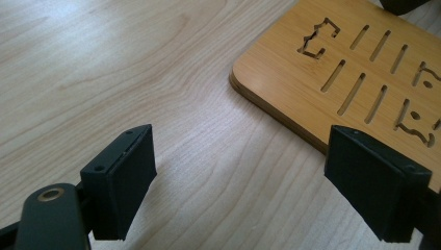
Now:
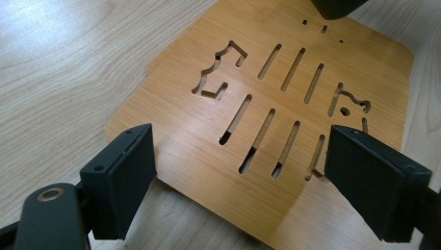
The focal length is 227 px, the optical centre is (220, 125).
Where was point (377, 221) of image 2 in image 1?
on the gripper
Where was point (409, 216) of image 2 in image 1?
on the gripper
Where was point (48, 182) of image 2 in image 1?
hidden
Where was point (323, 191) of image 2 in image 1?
hidden
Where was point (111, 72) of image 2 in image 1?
[192, 83]
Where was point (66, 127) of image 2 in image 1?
[156, 135]
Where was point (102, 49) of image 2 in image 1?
[181, 60]
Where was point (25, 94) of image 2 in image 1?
[117, 102]
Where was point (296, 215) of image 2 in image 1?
hidden
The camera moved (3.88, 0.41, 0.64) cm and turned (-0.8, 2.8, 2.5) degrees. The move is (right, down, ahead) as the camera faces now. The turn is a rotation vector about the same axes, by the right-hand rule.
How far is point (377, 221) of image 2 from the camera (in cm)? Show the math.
Same point in image 1: it moves with the camera, so can't triangulate
Estimated depth ≈ 6.8 cm
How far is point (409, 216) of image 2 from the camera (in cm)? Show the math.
Same point in image 1: it moves with the camera, so can't triangulate
Estimated depth ≈ 6.2 cm
